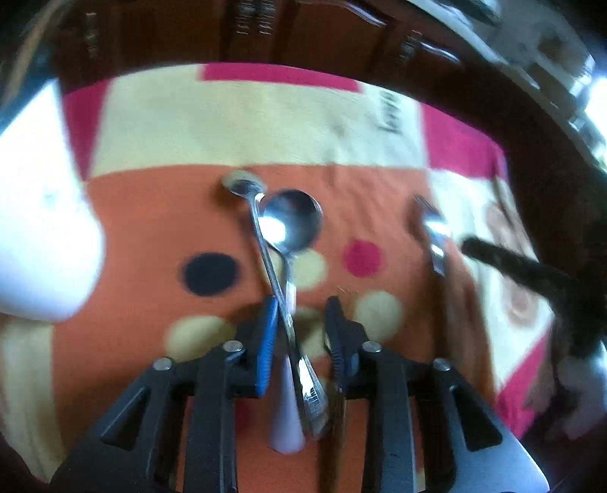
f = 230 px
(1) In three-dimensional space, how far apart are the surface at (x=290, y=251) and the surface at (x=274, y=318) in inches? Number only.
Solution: 2.1
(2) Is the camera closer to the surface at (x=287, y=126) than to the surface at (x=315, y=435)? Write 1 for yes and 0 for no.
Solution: 0
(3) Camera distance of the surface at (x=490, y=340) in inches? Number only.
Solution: 6.0
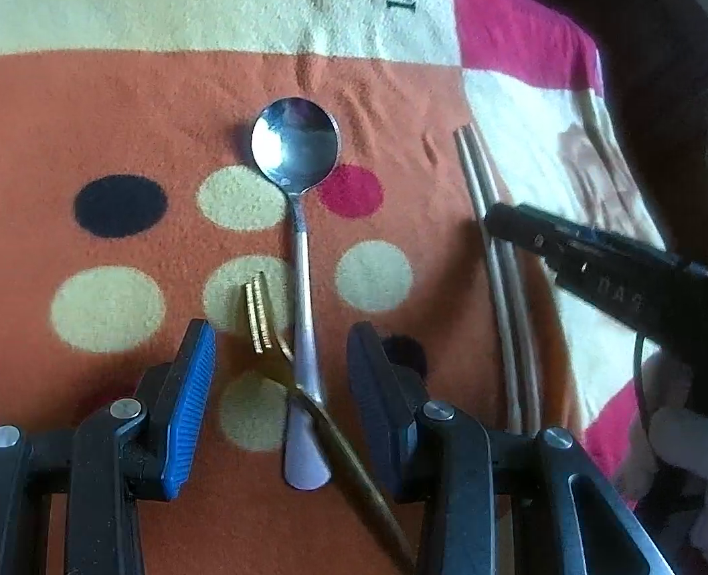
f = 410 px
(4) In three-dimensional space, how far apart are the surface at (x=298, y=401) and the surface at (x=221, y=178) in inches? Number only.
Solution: 3.7
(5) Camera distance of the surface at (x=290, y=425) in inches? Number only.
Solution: 5.5
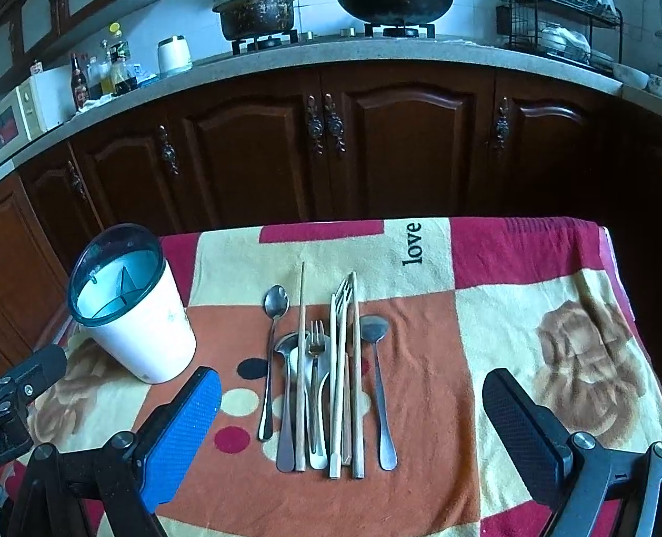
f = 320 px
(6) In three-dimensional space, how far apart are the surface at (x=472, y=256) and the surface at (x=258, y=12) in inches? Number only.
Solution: 32.1
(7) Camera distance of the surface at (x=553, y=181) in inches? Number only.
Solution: 27.8
